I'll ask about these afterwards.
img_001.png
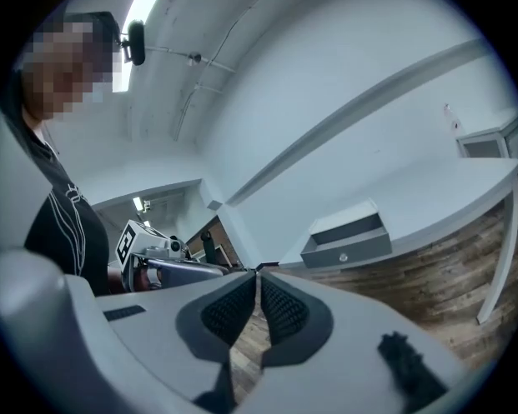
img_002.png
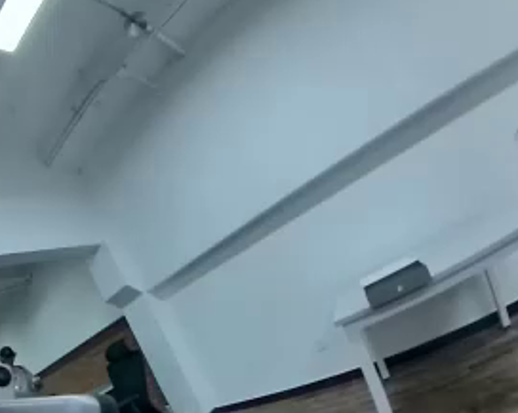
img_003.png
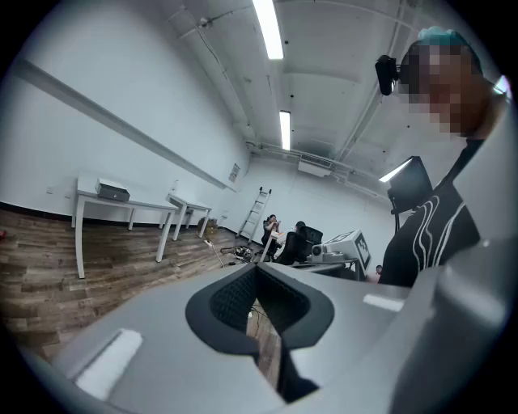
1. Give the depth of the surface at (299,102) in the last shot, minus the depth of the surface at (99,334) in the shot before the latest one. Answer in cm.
-69
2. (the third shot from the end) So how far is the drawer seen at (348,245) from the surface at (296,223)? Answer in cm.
136
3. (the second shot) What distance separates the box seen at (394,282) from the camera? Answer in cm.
99
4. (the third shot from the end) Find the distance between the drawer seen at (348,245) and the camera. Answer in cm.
24
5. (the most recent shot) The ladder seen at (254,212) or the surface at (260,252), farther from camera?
ladder seen at (254,212)
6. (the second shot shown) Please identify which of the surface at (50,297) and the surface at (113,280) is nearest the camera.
surface at (113,280)
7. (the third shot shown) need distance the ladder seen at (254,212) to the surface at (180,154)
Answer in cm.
278
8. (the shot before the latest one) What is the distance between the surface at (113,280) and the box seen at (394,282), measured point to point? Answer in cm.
224
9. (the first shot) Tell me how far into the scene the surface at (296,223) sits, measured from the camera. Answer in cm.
157
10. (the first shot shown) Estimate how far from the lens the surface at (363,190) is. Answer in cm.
99
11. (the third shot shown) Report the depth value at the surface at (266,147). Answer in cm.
357
